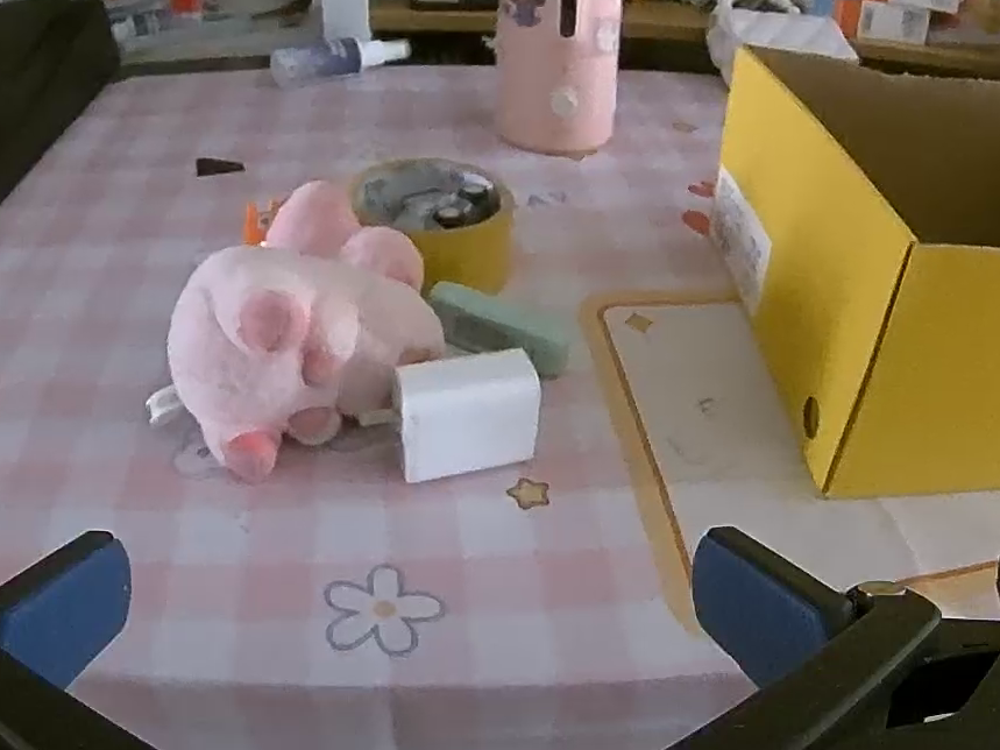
If this photo were flipped left to right, would the white block at (470, 416) appear to the left or right of the pink plush?
a. right
b. left
b
If your eyes travel up the frame, which of the pink cylinder at (560, 28) or the white block at (470, 416) is the final one they meet?
a. the white block
b. the pink cylinder
b
If this photo were cropped to just its left half, would most of the pink plush survive the crop?
a. yes
b. no
a
Does dragging the pink checked cloth at (40, 457) rightward take it away from the middle of the image?
a. yes
b. no
b
If someone denied that the pink cylinder at (560, 28) is nearer the camera than the pink plush, would they be wrong or right?
a. right
b. wrong
a
If this were one lens of a stereo pair, which would show the smaller disparity between left and right images: the pink plush or the pink cylinder at (560, 28)?
a. the pink cylinder
b. the pink plush
a
